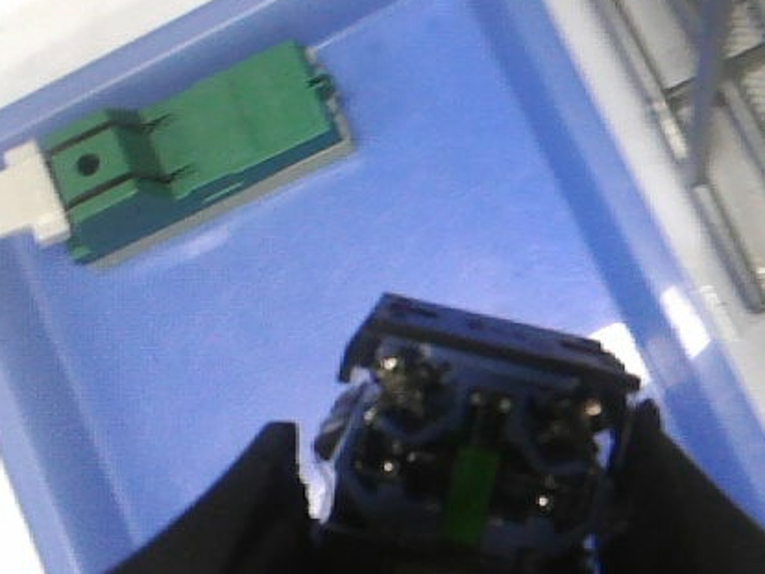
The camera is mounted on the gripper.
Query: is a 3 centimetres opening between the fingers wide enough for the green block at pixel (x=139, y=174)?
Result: No
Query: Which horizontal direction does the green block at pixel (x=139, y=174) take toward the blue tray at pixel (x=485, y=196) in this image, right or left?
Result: Right
